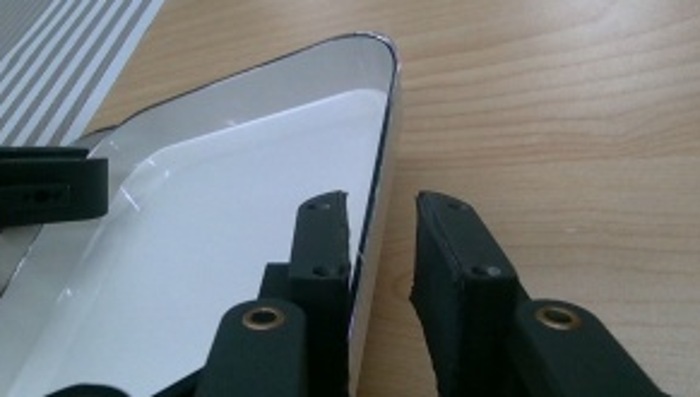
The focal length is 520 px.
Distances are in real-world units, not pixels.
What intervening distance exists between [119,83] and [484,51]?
21.8 centimetres

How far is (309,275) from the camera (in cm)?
7.5

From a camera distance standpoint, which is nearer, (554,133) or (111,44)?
(554,133)

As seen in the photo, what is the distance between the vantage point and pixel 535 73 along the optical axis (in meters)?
0.201

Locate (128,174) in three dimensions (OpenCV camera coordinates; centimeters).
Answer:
(-10.1, -1.1, 23.6)

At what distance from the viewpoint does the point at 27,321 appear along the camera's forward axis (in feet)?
0.651

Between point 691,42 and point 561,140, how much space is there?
6.0 centimetres

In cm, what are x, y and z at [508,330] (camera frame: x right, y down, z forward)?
(2.2, 1.9, 7.4)

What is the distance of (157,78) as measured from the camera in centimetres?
30.0

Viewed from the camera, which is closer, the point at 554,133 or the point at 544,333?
the point at 544,333

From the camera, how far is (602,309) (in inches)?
5.46

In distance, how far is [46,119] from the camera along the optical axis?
31.6 cm

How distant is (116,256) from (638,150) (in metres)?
0.196

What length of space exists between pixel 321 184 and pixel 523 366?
0.426ft

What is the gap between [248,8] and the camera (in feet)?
1.038

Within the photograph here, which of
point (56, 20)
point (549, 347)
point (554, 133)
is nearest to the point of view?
point (549, 347)

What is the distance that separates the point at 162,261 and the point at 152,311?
22 mm

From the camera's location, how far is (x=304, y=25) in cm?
28.1

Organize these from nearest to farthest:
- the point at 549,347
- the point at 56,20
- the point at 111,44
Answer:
the point at 549,347 < the point at 111,44 < the point at 56,20

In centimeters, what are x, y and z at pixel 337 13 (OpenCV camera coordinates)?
(-0.6, -9.8, 27.7)

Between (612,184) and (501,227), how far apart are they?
0.035 meters

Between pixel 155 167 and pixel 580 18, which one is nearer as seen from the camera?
pixel 580 18

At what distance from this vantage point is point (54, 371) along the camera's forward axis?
0.187 metres
